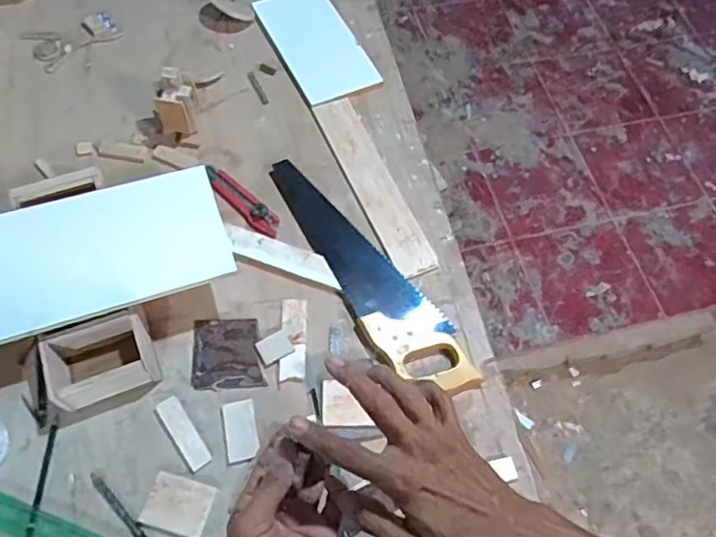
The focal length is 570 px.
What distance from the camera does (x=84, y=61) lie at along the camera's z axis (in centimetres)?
92.2

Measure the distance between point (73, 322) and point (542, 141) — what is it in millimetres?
1434

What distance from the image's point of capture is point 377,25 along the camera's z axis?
103.1cm

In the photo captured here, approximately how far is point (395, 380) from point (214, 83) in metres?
0.684

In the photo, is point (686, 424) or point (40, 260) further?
point (686, 424)

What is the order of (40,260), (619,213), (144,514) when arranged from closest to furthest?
(144,514), (40,260), (619,213)

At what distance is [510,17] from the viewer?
198.5cm

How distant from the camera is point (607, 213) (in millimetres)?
1609

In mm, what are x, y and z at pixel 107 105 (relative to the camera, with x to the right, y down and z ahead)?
(-389, -253, 889)

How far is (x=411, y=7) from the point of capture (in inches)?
77.71

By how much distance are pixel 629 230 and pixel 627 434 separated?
547 mm

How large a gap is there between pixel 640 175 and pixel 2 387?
166.8 cm

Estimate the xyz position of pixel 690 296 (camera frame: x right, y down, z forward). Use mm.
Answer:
(874, 74, 1504)

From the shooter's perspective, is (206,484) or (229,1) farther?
(229,1)

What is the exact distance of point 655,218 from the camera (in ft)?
5.235

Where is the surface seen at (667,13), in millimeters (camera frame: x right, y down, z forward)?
(1125, -925, 2081)

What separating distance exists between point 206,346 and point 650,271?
125.2 centimetres

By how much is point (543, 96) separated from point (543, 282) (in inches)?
27.37

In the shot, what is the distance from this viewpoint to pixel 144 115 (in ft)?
2.931

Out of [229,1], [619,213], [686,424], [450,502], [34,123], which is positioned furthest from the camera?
[619,213]

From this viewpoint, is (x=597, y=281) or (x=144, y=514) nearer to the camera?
(x=144, y=514)

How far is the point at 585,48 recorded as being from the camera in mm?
1942

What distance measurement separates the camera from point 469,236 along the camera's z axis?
1569 millimetres
